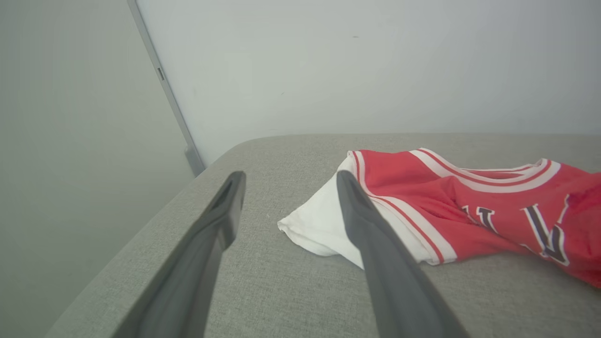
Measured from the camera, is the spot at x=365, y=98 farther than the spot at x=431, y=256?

yes

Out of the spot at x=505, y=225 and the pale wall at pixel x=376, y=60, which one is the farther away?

the pale wall at pixel x=376, y=60

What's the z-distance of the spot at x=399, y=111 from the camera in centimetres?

59.0 cm

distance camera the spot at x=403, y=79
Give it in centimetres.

54.6 cm

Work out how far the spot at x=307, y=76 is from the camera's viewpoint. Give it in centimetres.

61.5 cm

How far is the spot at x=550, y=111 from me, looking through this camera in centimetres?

48.4 cm

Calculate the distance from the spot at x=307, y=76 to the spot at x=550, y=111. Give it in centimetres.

57.4 cm

